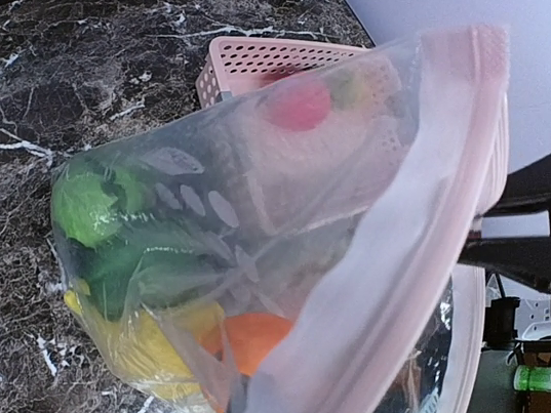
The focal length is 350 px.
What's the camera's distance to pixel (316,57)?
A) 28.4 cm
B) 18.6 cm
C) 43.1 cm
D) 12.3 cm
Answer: C
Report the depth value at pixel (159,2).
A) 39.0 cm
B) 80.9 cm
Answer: A
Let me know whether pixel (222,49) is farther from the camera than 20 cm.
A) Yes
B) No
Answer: A
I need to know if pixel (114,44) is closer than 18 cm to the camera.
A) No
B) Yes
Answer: A
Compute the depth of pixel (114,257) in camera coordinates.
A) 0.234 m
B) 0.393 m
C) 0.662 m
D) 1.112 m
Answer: A
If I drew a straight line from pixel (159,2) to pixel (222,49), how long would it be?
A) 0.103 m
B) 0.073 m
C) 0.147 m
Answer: C
